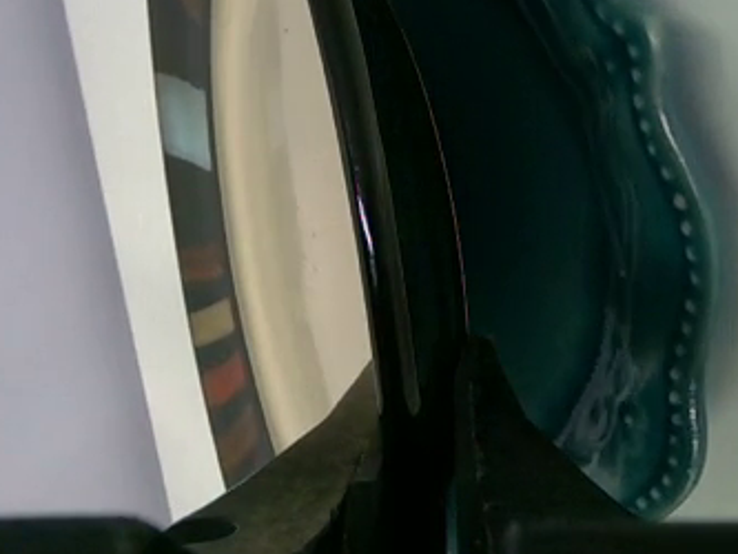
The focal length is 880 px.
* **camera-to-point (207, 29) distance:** 8.9 inches.
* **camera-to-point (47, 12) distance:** 19.0 inches.
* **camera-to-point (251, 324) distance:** 10.1 inches.
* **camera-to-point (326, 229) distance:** 8.3 inches.
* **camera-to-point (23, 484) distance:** 20.8 inches.
